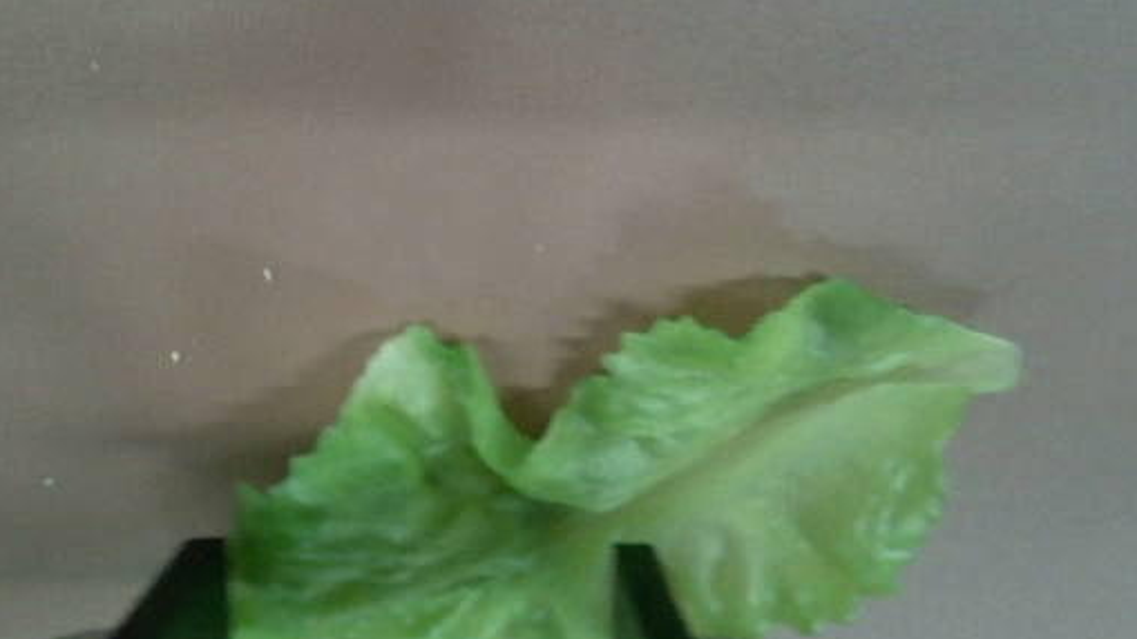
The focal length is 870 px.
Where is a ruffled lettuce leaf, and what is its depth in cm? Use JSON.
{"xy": [588, 550], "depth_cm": 14.5}
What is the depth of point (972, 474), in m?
0.172
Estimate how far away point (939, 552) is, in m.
0.182
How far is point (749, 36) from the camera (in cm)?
12.6
